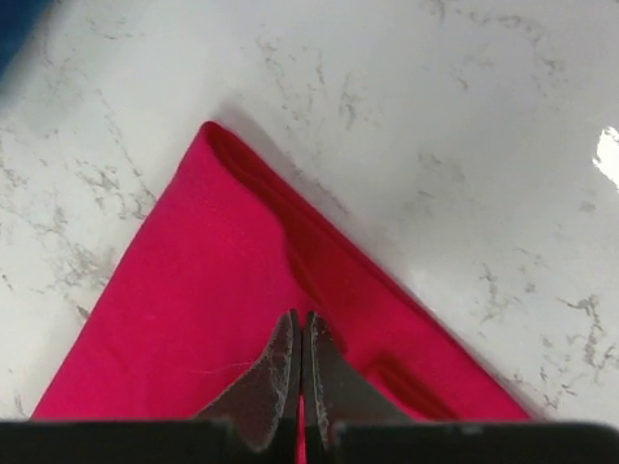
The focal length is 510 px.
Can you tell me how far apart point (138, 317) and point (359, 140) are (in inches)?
5.10

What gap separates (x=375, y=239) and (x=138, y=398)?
14.8 cm

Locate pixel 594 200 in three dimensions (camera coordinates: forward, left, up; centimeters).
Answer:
(14.3, -8.1, 0.9)

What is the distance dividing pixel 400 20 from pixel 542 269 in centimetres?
8.6

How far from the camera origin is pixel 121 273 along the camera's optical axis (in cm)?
22.3

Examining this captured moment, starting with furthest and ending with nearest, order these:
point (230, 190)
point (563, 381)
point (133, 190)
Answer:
point (133, 190)
point (230, 190)
point (563, 381)

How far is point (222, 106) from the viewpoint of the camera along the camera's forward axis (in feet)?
0.60

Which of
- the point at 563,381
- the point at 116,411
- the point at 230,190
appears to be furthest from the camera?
the point at 116,411

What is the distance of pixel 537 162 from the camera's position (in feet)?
0.48

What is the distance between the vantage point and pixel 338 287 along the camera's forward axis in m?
0.18

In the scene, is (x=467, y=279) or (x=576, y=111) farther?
(x=467, y=279)

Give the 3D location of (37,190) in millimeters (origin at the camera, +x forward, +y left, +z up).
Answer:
(235, 126, 19)

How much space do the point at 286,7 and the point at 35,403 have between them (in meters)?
0.26

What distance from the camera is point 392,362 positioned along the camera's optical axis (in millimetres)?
181

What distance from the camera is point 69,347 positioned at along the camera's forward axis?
261 mm

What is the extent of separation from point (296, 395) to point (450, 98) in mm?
102

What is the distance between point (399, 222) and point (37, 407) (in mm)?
239

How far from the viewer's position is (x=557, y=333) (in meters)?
0.16

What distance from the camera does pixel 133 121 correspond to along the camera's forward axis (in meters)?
0.20

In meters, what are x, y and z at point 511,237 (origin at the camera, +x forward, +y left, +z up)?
(0.156, -0.062, -0.002)

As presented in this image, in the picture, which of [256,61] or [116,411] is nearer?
[256,61]

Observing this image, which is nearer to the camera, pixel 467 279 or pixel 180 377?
pixel 467 279

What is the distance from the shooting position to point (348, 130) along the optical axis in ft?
0.55
